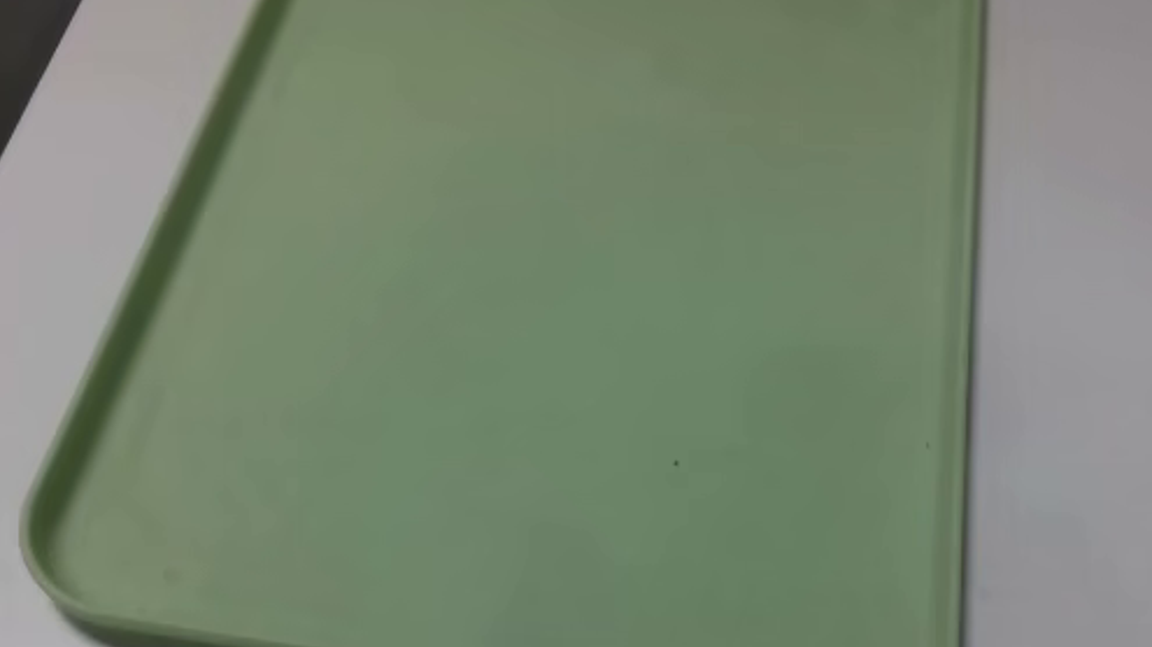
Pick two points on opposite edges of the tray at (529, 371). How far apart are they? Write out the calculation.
True span ~ 27.1 cm
Edge pixels: (110, 328), (966, 357)
Span in pixels = sqrt((966 - 110)**2 + (357 - 328)**2) = 856 px
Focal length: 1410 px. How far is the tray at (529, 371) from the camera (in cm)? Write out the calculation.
Distance = focal length * true span / span in pixels = 1410 * 27.1 / 856 = 44.6 cm
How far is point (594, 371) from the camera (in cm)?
44.9
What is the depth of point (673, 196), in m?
0.493
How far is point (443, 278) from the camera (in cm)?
46.8
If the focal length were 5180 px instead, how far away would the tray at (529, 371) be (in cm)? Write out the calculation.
Distance = focal length * true span / span in pixels = 5180 * 27.1 / 856 = 164.0 cm
